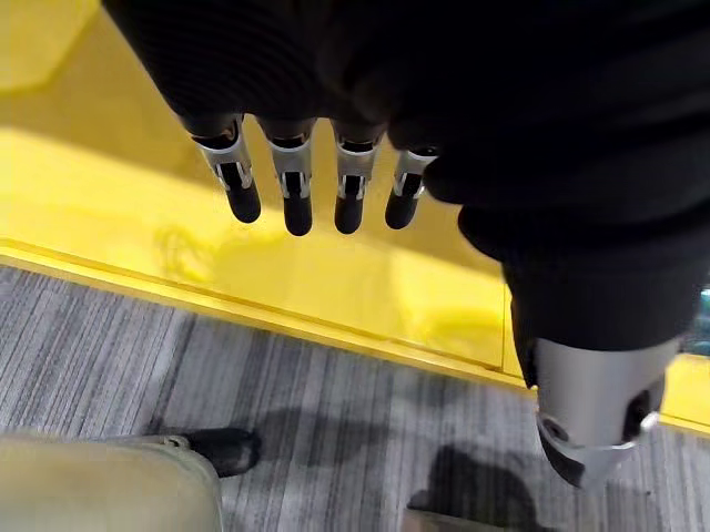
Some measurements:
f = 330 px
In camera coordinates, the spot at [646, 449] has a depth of 654 millimeters.
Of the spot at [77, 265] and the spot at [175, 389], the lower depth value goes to the spot at [77, 265].
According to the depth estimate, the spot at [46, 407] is 449 millimeters from the camera.
